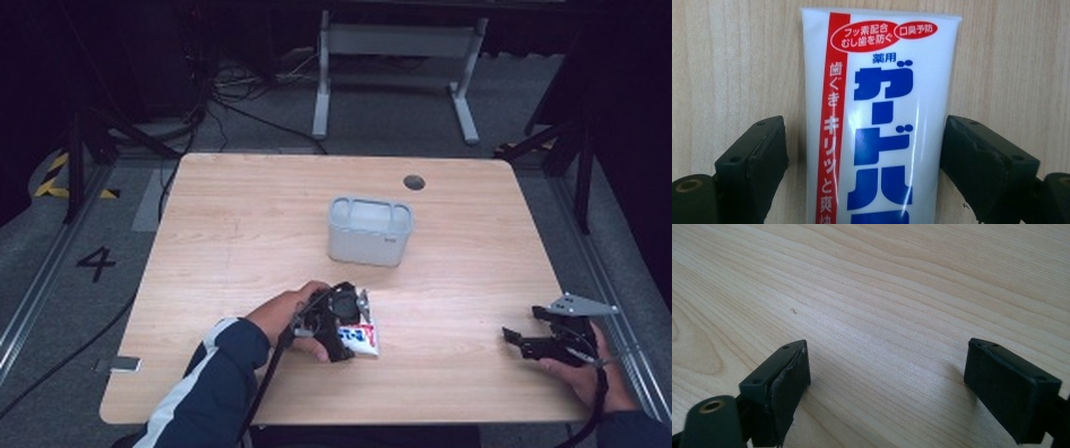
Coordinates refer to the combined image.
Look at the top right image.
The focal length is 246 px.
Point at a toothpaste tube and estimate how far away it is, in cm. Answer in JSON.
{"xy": [879, 141], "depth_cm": 8.7}
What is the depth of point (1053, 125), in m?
0.106
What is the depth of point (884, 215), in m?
0.087
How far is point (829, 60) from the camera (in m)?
0.087
